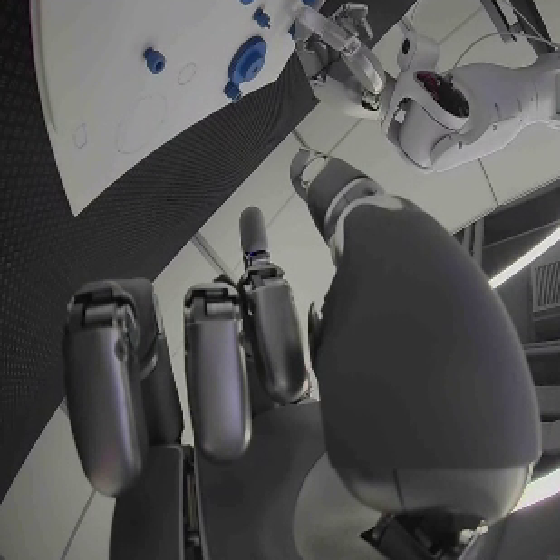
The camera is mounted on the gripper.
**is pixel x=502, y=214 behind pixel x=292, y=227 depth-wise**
yes

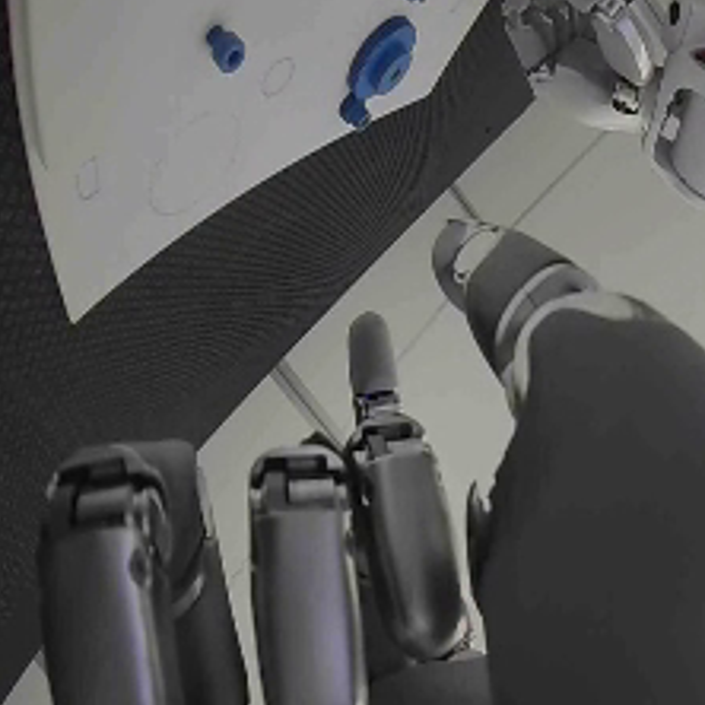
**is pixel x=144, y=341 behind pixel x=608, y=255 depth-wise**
no

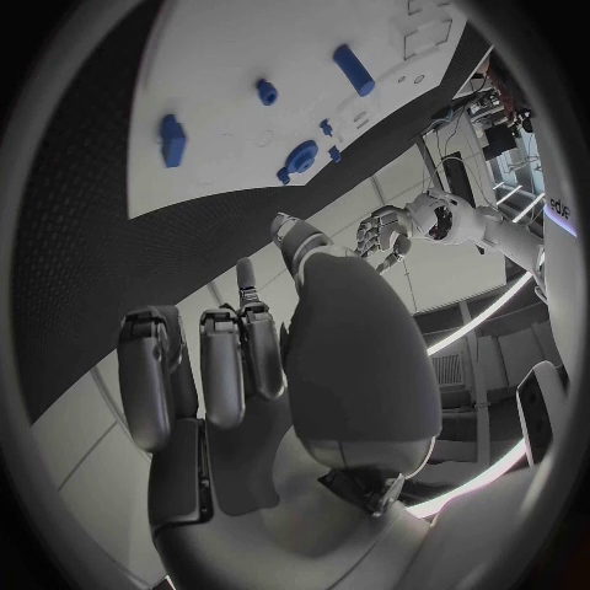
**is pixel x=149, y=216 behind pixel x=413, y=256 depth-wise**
no

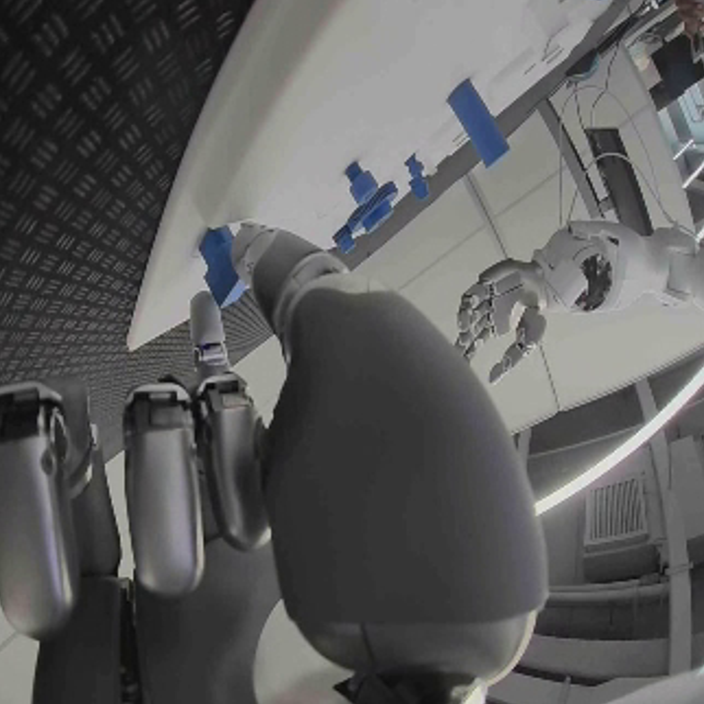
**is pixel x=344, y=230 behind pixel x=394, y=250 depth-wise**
no

